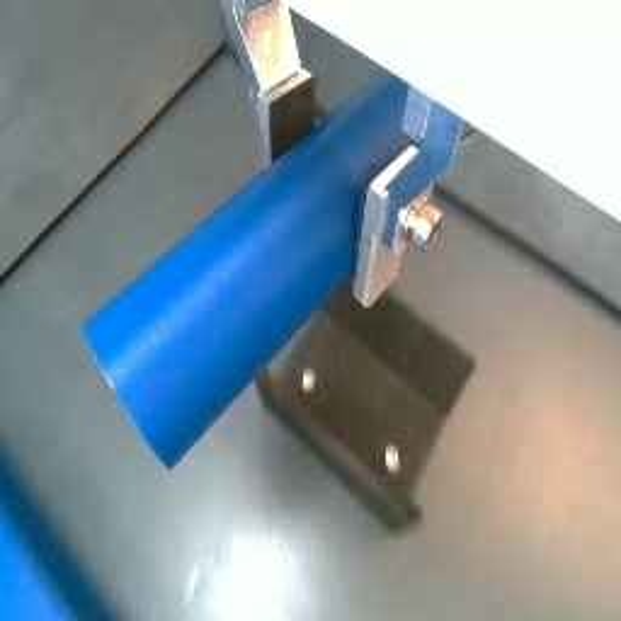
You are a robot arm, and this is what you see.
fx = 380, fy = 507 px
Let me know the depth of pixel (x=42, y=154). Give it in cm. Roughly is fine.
35
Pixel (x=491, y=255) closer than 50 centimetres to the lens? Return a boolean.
True
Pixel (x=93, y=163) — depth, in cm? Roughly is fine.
38
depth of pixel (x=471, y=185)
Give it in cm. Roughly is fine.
35
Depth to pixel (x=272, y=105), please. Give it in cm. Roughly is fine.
14
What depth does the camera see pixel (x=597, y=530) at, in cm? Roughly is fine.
26
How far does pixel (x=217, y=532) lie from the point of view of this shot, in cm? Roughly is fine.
27
